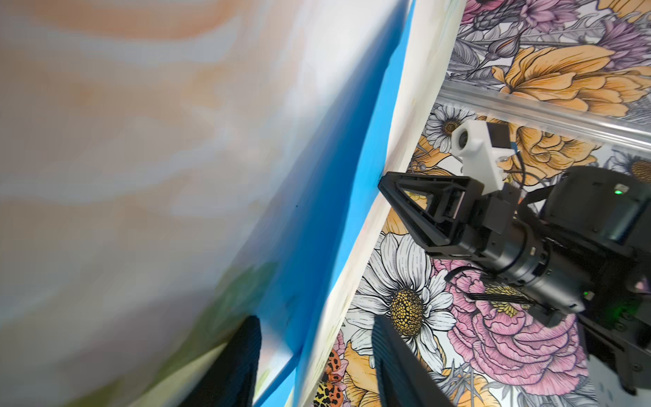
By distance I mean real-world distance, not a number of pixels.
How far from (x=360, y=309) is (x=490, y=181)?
0.480 meters

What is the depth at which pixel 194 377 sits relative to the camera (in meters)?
0.072

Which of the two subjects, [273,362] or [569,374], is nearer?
[273,362]

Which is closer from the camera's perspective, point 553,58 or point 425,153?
point 553,58

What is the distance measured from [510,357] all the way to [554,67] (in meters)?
0.554

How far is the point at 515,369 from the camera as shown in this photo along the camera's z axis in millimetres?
526

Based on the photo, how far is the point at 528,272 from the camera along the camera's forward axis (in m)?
0.208

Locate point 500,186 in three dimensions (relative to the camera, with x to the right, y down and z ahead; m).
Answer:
(0.167, -0.016, 0.229)

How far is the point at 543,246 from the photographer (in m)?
0.217

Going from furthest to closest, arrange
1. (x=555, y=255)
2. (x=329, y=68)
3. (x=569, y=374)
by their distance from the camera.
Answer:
(x=569, y=374) → (x=555, y=255) → (x=329, y=68)

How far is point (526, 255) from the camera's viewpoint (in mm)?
204

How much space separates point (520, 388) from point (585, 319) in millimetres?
434

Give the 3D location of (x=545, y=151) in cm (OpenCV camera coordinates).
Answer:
(50.3, -11.2, 54.8)

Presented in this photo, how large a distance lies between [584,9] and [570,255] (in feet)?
1.129

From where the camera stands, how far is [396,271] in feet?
1.997

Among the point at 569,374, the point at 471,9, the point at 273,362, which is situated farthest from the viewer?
the point at 569,374

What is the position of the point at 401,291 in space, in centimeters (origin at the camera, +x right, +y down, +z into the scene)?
(18.9, 20.6, 60.2)

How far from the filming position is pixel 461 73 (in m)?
0.536

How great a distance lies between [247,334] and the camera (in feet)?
0.270

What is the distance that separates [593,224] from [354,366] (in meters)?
0.570

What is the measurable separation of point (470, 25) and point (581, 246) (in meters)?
0.388

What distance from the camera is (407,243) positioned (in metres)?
0.608

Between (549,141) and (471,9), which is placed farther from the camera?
(549,141)
